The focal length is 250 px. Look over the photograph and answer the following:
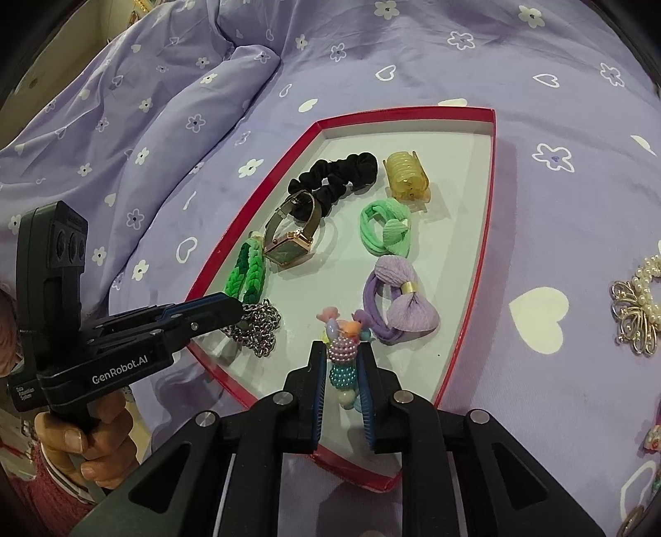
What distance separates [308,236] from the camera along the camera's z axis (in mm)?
185

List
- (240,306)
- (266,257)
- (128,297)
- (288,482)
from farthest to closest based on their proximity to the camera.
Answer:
(128,297), (266,257), (240,306), (288,482)

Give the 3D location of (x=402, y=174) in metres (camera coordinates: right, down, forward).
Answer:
(0.045, -0.073, 0.157)

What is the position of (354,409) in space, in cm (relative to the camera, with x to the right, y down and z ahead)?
(1.0, 6.6, 12.1)

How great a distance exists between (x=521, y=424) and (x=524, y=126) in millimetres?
259

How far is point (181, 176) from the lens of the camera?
45.0 cm

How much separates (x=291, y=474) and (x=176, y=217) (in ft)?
1.415

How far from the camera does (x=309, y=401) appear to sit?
8.1 cm

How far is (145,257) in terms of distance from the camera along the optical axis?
363mm

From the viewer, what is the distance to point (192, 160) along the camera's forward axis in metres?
0.451

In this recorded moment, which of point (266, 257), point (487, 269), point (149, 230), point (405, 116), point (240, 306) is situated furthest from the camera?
point (149, 230)

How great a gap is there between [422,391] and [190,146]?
60.0 centimetres

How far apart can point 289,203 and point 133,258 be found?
16.31 inches

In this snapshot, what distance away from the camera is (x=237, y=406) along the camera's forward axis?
0.142 meters

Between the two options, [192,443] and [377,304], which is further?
[377,304]

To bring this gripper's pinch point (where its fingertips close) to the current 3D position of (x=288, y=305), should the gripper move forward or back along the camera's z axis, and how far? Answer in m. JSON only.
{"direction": "forward", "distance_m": 0.051}

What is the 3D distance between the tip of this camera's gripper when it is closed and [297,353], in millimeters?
38

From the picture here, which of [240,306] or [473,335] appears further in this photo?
[240,306]

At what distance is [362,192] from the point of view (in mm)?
208

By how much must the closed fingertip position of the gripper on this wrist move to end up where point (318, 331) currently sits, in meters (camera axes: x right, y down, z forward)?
(-0.012, -0.006, 0.029)

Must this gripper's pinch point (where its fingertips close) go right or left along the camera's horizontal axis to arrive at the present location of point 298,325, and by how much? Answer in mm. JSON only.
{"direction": "left", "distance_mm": 26}

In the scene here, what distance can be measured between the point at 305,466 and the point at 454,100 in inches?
14.60

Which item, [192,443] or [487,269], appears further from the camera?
[487,269]

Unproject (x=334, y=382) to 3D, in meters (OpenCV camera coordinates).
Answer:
(-0.001, 0.049, 0.118)

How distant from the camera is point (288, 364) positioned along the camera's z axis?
156mm

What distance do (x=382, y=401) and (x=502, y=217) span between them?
140 mm

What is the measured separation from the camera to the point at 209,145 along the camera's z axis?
1.524 feet
